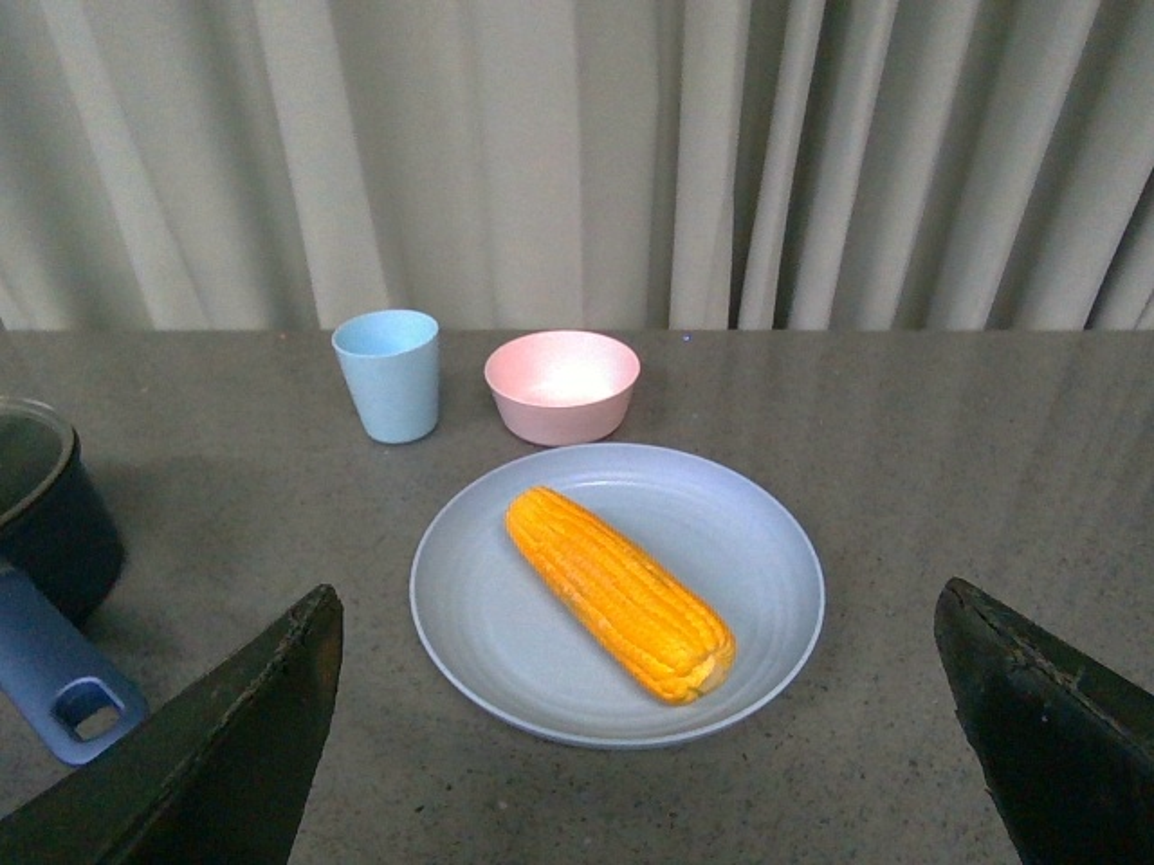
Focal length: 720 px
> Give your best guess for how wide the corn is.
(a) 4.8 cm
(b) 2.2 cm
(c) 10.5 cm
(a) 4.8 cm
> Depth to the corn, please.
(a) 33.8 cm
(b) 23.4 cm
(c) 70.6 cm
(d) 48.9 cm
(a) 33.8 cm
